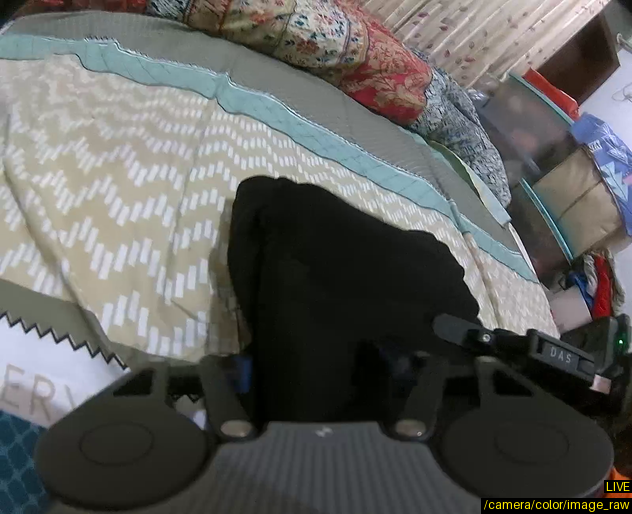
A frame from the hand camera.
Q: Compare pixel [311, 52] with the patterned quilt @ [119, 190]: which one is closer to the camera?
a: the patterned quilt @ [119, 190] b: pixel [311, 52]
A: a
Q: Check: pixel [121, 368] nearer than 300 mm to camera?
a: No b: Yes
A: b
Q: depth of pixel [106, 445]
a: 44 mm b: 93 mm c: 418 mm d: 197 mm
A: a
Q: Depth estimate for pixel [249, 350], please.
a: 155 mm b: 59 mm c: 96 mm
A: a
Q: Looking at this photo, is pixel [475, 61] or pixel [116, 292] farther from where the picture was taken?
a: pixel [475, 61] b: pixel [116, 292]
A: a
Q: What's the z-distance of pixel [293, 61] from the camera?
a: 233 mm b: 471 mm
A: b
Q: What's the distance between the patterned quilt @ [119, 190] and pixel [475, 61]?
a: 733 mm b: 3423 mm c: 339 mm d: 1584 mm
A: d
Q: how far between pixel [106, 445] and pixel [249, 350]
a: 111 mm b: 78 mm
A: a
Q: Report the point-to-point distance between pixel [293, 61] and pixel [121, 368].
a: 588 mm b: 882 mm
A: a
